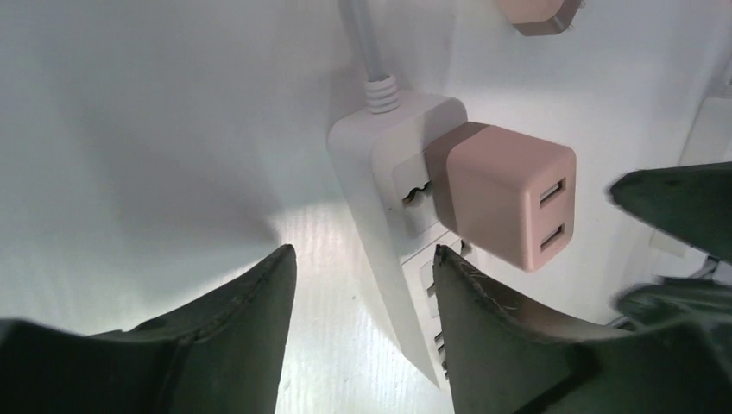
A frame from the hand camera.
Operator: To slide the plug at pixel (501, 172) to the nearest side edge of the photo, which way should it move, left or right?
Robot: right
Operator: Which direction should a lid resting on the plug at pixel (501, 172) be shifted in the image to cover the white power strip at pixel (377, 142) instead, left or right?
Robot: left
